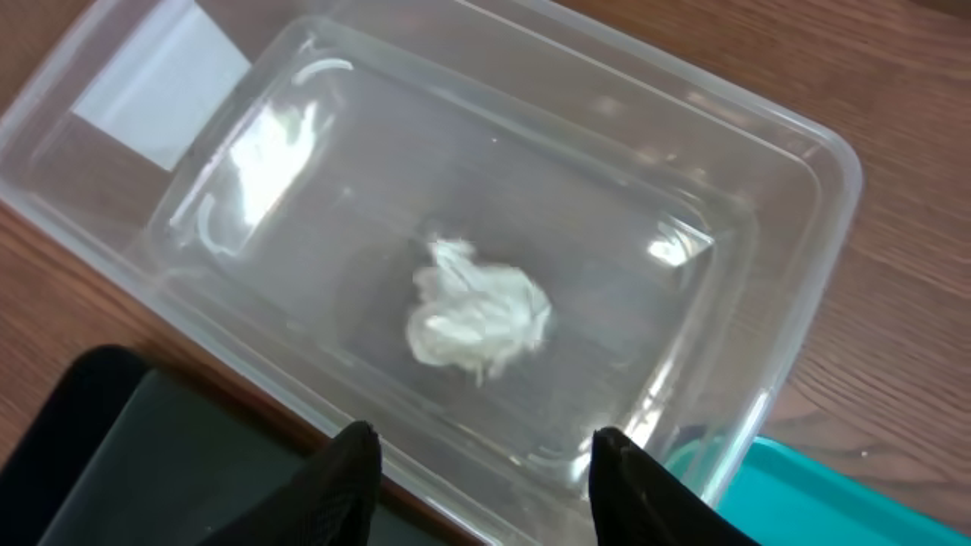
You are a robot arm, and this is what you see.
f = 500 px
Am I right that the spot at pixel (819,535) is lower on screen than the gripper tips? Yes.
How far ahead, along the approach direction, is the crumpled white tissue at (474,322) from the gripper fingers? Around 14.6 cm forward.
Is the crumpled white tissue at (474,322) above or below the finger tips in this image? In the image, the crumpled white tissue at (474,322) is above the finger tips.
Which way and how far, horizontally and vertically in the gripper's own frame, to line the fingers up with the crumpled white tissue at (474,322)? It's 0.6 cm left and 6.1 cm down.
